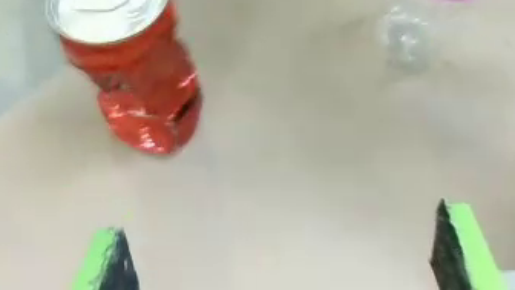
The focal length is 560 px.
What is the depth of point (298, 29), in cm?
37.0
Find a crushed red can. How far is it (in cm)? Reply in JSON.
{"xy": [109, 5], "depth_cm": 22.1}
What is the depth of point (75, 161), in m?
0.316
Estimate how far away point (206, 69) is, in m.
0.351
